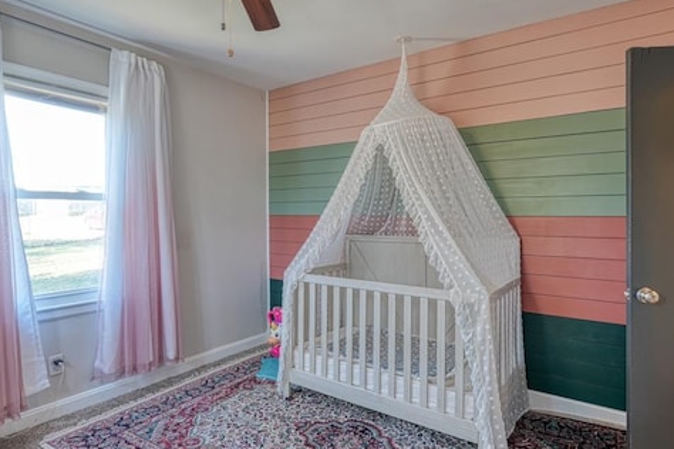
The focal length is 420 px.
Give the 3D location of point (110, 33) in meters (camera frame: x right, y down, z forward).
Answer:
(-1.55, -1.31, 2.90)

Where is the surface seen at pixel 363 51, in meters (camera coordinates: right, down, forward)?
(0.21, -1.32, 3.17)

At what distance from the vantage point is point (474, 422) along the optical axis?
83.2 inches

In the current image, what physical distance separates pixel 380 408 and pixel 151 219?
2.03 metres

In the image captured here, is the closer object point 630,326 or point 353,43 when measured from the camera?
point 630,326

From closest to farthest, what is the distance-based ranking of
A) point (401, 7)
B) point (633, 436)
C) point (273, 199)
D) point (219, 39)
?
point (633, 436), point (401, 7), point (219, 39), point (273, 199)

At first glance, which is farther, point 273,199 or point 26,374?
point 273,199

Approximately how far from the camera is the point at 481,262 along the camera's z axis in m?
2.28

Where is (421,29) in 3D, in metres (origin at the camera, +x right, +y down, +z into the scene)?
(0.57, -1.31, 2.76)

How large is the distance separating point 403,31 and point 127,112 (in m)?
1.97

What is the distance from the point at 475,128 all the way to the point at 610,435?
6.74ft

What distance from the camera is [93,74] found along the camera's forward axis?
2.86 meters

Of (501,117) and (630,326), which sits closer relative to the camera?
(630,326)

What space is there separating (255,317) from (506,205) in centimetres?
254

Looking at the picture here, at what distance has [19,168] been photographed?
2.60 meters

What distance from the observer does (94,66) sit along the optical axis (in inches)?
113

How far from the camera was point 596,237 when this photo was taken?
8.15 ft

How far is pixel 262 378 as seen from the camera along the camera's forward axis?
3214 millimetres

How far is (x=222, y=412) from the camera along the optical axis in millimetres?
2716

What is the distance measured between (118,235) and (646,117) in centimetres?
314

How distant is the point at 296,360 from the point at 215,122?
214 centimetres

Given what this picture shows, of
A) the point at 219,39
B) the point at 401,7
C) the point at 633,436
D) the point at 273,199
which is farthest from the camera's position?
the point at 273,199

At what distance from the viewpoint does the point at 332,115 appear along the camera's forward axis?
12.2 feet
